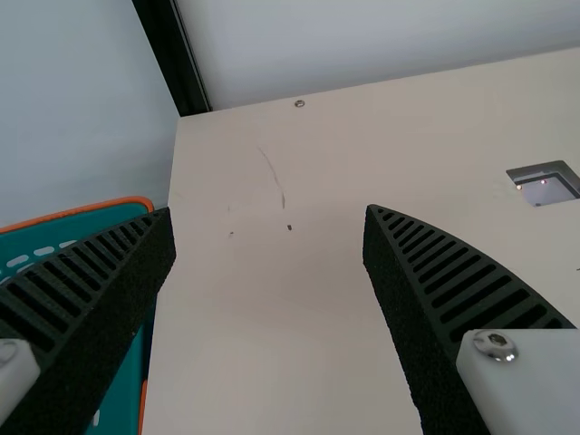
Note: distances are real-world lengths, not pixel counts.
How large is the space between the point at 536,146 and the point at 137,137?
21.54 inches

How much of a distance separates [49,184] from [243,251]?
1.516ft

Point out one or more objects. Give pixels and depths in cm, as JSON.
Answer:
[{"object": "basket", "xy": [82, 213], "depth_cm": 46.8}]

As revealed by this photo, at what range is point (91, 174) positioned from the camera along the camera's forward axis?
1.975ft

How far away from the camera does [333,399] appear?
252mm

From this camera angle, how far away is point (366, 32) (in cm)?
48.6

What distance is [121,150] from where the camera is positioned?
57.6cm

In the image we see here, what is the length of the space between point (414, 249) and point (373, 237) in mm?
22

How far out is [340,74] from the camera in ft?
1.73

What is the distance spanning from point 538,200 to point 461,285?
327 mm

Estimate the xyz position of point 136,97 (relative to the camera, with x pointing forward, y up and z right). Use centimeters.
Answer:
(50.9, 16.6, -22.3)

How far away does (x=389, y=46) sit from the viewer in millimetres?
506

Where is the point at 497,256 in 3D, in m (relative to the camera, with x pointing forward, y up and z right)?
(0.308, -0.039, 0.182)

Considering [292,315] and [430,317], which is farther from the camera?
[292,315]

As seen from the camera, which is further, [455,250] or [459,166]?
[459,166]

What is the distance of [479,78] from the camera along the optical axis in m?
0.48

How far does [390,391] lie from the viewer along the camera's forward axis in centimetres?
25.1

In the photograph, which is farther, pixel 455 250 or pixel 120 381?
pixel 120 381
